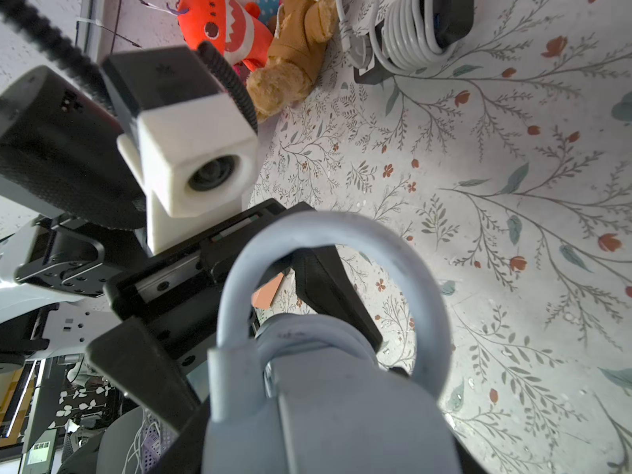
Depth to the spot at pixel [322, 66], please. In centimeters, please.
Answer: 51.2 centimeters
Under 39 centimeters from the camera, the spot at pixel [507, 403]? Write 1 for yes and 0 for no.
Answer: 1
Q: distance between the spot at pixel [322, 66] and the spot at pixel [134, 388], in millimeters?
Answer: 552 millimeters
